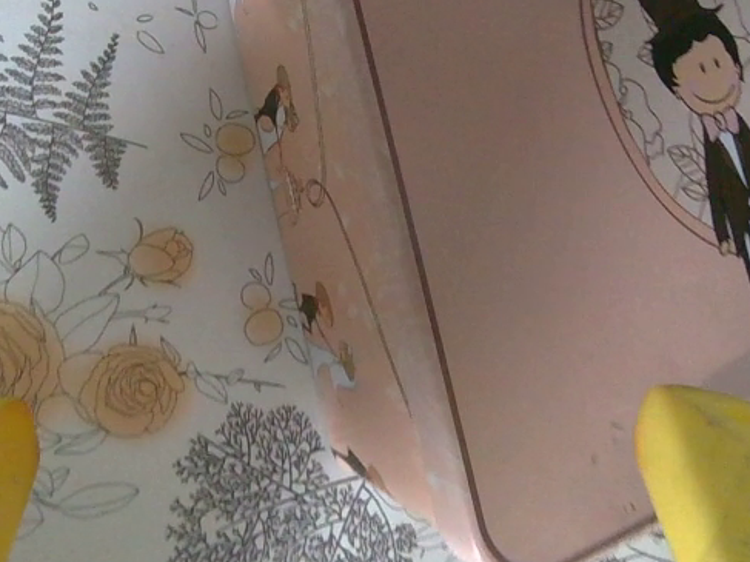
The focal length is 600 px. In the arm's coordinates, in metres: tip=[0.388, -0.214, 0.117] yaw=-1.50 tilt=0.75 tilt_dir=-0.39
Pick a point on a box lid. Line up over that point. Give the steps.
Box lid: at (549, 142)
Going straight down, the gripper lands at: (210, 380)
Error right in the picture ~ 0.056 m
Error up in the picture ~ 0.054 m
Picture right, in the arm's axes = (cos(yaw), sin(yaw)) = (cos(-1.50), sin(-1.50)) = (0.071, -0.997)
Picture up, in the arm's axes = (-sin(yaw), cos(yaw)) = (0.997, 0.071)
Move = error right * picture right + error up * picture up = 0.056 * (0.071, -0.997) + 0.054 * (0.997, 0.071) = (0.058, -0.052) m
Target = tip + move = (0.388, -0.214) + (0.058, -0.052) = (0.446, -0.266) m
Length of the move = sqrt(0.058**2 + (-0.052)**2) = 0.078 m
Lined up already (within 0.02 m)? 0.078 >= 0.02, so no
